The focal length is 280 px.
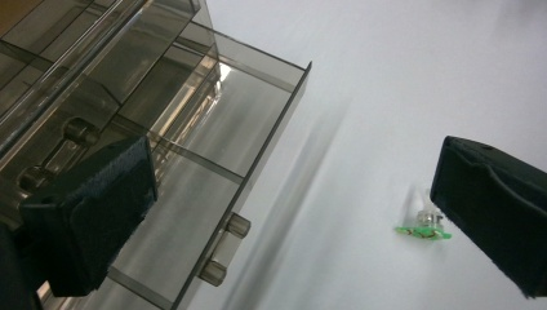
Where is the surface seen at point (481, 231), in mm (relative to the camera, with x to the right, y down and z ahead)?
(52, 19, 68)

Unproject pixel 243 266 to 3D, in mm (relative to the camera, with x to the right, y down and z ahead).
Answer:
(-18, 71, 175)

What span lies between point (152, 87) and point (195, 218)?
0.291ft

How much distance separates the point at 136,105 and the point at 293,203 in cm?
11.5

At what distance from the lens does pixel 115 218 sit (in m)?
0.068

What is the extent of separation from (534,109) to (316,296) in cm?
22.1

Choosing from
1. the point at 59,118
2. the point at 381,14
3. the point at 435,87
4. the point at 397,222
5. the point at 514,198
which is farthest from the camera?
the point at 381,14

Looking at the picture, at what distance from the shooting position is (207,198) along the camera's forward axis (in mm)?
195

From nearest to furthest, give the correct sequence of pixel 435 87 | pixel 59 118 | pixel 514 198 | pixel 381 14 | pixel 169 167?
1. pixel 514 198
2. pixel 59 118
3. pixel 169 167
4. pixel 435 87
5. pixel 381 14

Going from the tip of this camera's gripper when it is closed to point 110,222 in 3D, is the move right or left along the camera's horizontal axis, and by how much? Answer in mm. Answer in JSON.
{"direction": "left", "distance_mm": 49}

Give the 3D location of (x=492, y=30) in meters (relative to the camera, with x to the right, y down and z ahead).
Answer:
(0.200, -0.113, 0.251)

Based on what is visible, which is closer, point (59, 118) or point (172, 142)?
point (59, 118)

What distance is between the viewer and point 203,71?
7.83 inches

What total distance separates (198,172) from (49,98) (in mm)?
106

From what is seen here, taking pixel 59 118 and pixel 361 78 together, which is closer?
pixel 59 118

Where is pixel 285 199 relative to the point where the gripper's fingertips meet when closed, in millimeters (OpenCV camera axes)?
(-1, 24, 80)

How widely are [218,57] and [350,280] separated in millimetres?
179

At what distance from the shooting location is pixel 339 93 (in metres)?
0.228

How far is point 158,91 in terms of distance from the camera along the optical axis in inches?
6.44

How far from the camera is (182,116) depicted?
0.643 ft

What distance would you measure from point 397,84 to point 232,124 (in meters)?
0.140

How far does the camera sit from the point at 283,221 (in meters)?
0.187

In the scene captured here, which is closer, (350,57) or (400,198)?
(400,198)

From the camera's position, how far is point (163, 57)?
158mm

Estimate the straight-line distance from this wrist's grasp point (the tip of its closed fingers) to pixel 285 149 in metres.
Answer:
0.097

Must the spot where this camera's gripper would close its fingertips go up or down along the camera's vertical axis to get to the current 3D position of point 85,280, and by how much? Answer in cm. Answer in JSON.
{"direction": "down", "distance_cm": 2.0}

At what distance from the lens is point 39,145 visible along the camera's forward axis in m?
0.111
